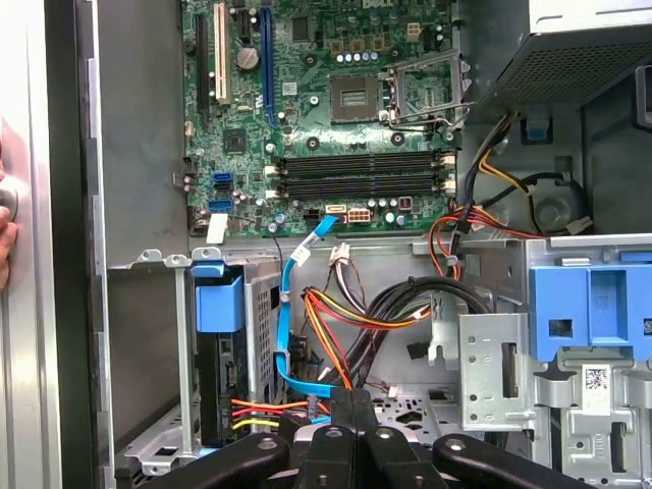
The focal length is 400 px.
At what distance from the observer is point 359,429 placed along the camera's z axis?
4.69 inches

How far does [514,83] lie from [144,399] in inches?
13.42

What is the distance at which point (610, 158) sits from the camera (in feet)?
1.007

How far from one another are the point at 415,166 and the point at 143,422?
29.0cm

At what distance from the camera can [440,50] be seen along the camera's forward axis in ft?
1.135

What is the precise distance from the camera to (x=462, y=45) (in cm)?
34.3

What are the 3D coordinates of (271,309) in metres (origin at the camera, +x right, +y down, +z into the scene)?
(-0.039, 0.042, 0.287)

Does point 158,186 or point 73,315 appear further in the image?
point 158,186

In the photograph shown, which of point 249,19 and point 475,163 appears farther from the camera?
point 249,19

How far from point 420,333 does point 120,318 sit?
0.810 ft

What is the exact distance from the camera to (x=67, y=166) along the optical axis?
218mm

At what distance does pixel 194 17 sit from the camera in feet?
1.211

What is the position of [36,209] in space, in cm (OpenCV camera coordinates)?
(-29.9, -4.2, 41.1)

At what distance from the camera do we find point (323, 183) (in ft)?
1.164

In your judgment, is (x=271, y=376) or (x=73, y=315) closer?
(x=73, y=315)

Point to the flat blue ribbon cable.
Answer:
[287,316]

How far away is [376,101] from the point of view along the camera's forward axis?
35.2 centimetres

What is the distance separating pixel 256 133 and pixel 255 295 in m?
0.183
